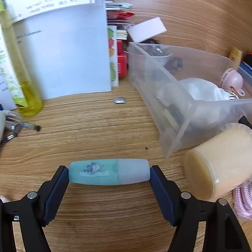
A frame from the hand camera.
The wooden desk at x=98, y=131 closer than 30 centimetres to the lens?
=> yes
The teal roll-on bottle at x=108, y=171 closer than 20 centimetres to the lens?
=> yes
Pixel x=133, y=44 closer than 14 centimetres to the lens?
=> no
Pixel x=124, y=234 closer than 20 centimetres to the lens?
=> yes
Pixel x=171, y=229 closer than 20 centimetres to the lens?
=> yes
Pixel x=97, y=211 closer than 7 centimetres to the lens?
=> no
